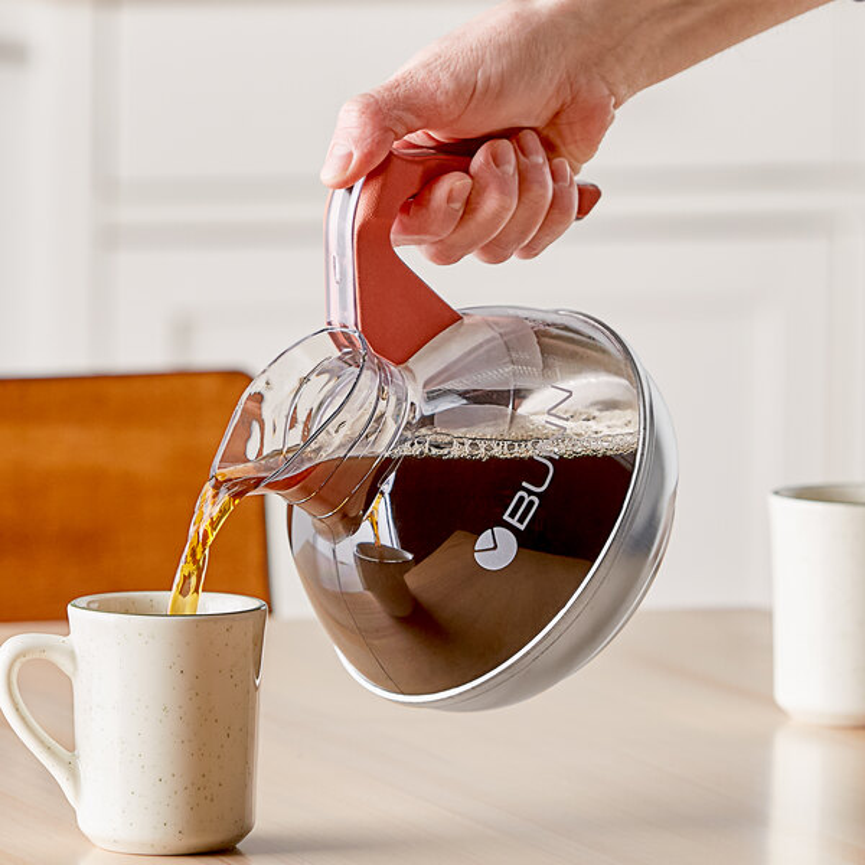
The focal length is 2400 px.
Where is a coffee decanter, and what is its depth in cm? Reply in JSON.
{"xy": [456, 472], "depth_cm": 88.5}
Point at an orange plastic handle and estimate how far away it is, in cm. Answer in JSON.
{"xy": [381, 267], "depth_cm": 91.8}
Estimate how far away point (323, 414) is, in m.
0.859
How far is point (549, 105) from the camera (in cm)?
110.7
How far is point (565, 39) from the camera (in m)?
1.104
